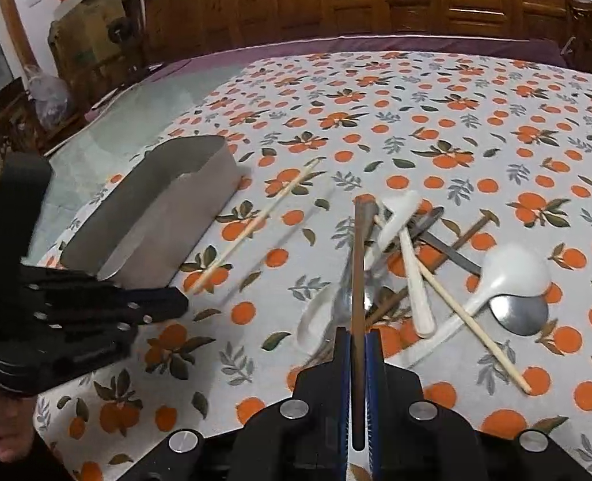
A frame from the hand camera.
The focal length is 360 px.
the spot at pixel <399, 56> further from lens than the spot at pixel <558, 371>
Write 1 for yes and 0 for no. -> 1
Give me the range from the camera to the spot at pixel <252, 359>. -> The spot at pixel <252, 359> sits 24.0 cm from the camera.
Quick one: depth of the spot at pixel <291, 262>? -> Looking through the camera, the spot at pixel <291, 262> is about 29.4 cm away.
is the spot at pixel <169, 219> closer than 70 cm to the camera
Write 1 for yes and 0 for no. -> 1
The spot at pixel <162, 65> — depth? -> The distance from the camera to the spot at pixel <162, 65> is 174.6 cm.
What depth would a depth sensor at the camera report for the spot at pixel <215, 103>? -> The distance between the lens and the spot at pixel <215, 103> is 63.0 cm.
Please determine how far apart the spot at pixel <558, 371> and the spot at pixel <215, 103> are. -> distance from the spot at pixel <558, 371> to the spot at pixel <215, 103> is roughly 65.9 cm
